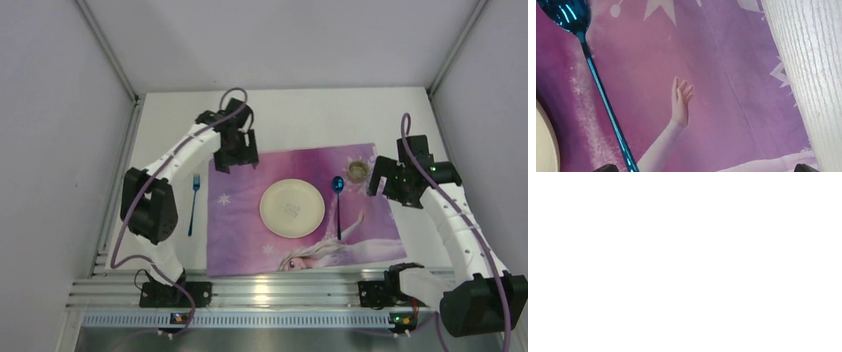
would 8.3 in of forward travel leave the gripper short of the spoon at (592, 66)
nope
How far does the spoon at (592, 66) sit to either side of the jaws? [inches]
left by 4.0 in
